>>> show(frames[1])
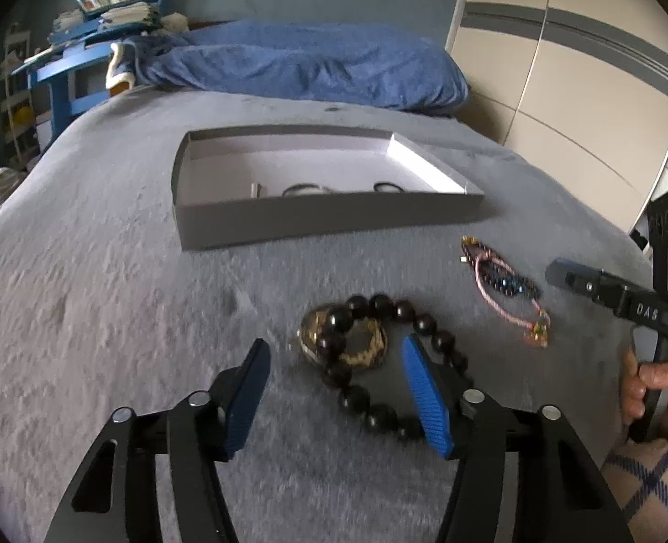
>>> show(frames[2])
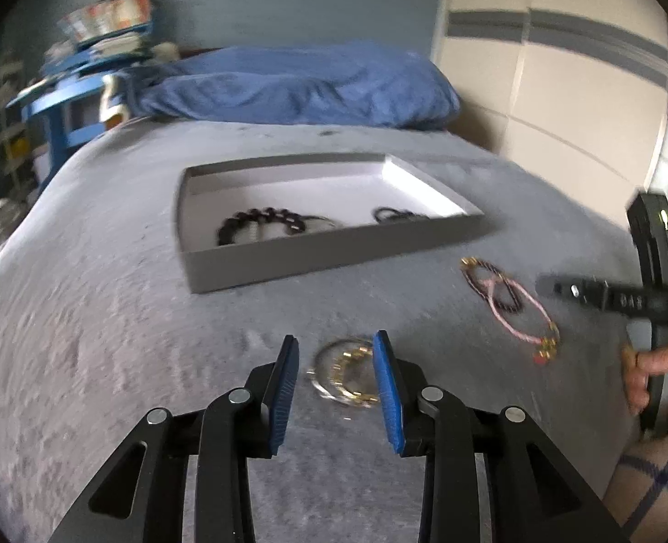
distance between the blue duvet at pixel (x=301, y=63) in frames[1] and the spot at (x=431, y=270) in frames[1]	94.6 cm
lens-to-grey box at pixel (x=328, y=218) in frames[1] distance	20.2 cm
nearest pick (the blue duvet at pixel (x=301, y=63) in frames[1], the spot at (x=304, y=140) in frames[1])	the spot at (x=304, y=140) in frames[1]
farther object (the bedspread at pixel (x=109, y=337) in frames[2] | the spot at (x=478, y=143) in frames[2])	the spot at (x=478, y=143) in frames[2]
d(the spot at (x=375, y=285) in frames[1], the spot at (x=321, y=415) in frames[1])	9.4 cm
